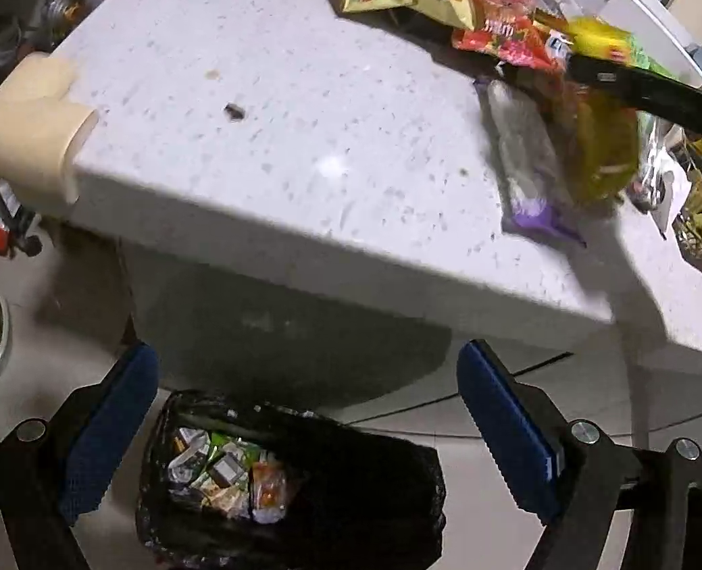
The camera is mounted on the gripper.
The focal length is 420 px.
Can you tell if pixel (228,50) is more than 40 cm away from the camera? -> No.
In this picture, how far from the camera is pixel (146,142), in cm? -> 14.5 cm.
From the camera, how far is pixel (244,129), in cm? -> 16.7 cm.
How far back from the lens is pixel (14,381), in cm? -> 65.7 cm.
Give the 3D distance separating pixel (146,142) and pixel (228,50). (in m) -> 0.077 m.
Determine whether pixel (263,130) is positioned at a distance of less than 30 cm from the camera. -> Yes.
